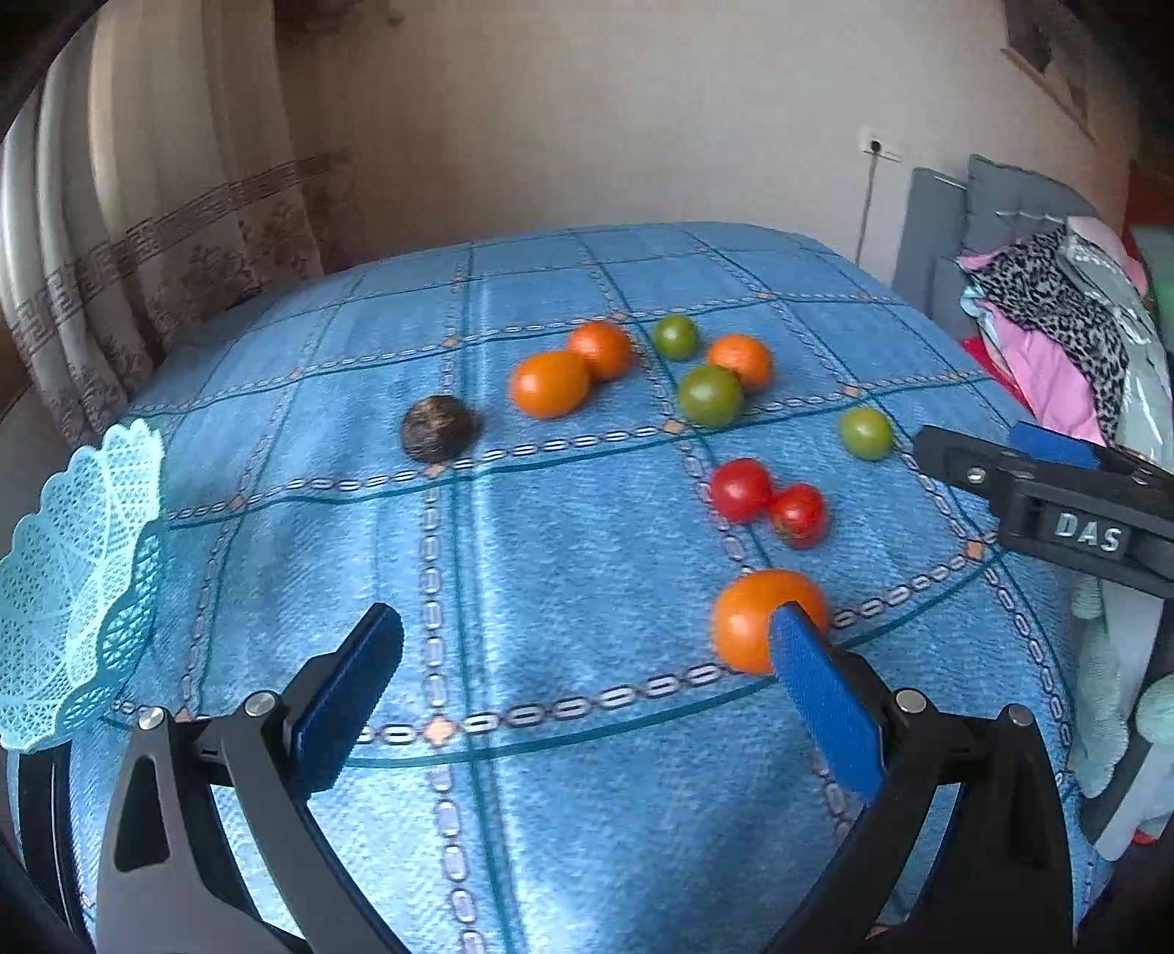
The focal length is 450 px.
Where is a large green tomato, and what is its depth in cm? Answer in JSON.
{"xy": [711, 392], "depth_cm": 21.5}
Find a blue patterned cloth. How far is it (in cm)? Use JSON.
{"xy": [560, 776], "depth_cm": 12.2}
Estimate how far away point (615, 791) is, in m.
0.12
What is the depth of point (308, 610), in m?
0.16
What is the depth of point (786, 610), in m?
0.10
